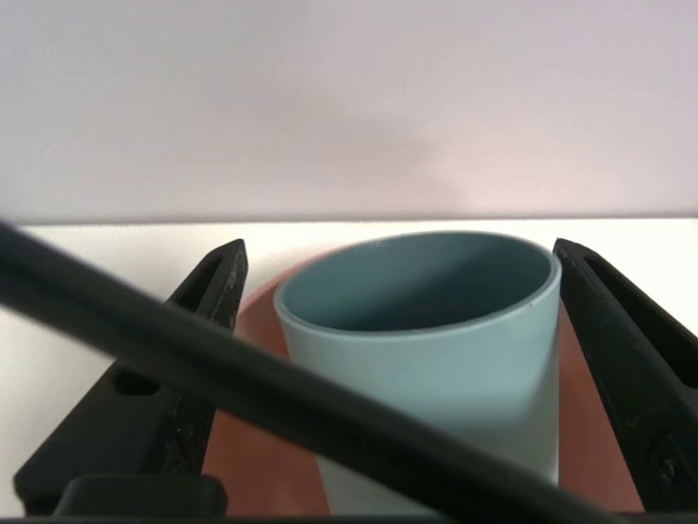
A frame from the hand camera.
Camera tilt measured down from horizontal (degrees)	60
